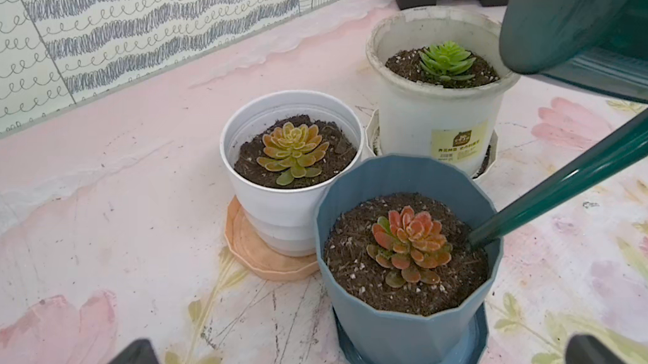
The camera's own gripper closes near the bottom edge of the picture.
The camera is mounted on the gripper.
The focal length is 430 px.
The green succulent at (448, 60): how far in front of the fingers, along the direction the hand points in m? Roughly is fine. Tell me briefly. Approx. 0.38 m.
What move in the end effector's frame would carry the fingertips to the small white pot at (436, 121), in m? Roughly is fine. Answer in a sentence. It's 0.07 m right, 0.11 m down and 0.32 m forward.
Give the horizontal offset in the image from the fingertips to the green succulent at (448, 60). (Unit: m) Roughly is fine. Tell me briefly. Best guess: 0.09 m right.
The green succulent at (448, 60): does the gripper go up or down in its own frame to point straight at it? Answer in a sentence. In the gripper's own frame, the vertical direction toward the green succulent at (448, 60) is down.
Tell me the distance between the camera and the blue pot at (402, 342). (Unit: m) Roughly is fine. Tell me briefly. Roughly 0.28 m.
